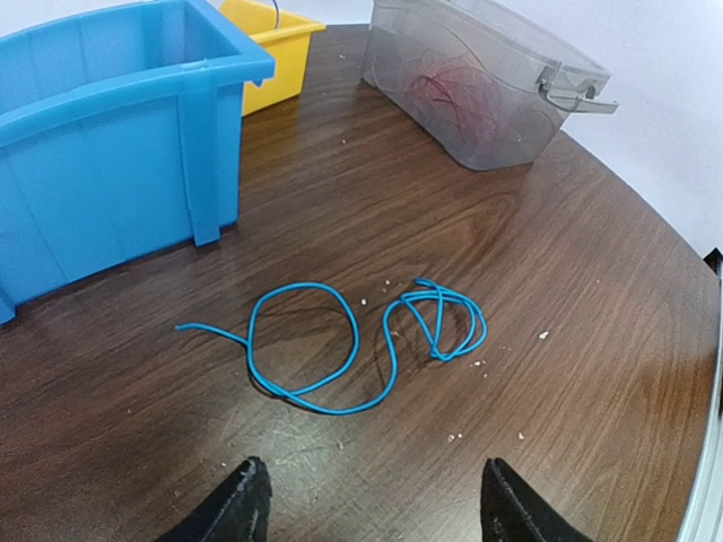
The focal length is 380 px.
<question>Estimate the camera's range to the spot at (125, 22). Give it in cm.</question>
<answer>Roughly 18.0 centimetres.</answer>
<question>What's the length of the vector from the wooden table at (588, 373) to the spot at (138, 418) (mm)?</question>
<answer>Close to 269 millimetres.</answer>
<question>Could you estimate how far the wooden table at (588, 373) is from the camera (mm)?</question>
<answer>Estimated at 226 millimetres.</answer>
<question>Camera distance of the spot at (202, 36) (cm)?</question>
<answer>Approximately 18.1 centimetres.</answer>
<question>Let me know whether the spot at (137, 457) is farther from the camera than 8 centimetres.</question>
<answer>yep</answer>
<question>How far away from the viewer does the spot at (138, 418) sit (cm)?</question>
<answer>The camera is 14.8 centimetres from the spot at (138, 418).</answer>
